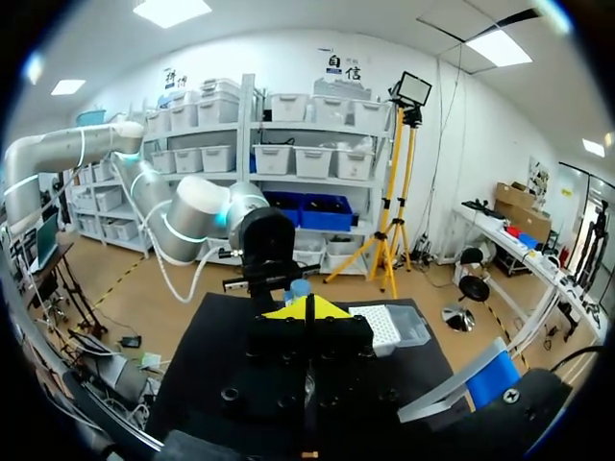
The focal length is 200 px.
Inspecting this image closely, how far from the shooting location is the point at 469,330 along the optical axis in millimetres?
1166

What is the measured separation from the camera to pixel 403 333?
0.433 meters

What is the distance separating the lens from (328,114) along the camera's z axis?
4.589 feet

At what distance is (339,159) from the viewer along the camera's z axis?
146.4 cm

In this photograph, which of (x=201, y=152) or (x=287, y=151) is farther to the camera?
(x=201, y=152)

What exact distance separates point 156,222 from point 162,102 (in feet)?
8.349

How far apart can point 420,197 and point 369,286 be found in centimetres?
120.7

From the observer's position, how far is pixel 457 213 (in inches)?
72.23

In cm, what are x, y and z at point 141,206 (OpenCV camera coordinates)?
(-38.4, -3.9, 33.9)

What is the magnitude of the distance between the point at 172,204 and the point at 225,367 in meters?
0.370

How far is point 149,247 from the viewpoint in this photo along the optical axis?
189.9 centimetres

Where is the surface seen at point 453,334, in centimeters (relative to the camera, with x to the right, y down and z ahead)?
(116.2, 90.8, 117.5)

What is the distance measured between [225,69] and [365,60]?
152.9 centimetres

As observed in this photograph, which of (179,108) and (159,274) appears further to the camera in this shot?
(159,274)

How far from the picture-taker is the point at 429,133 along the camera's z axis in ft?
6.112

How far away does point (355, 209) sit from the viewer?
2.177 m

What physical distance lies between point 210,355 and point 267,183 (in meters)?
1.921

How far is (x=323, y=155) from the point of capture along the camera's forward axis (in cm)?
141.0

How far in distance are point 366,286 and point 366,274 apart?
0.405ft

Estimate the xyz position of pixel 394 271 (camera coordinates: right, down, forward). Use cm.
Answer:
(92.3, 52.5, 208.6)
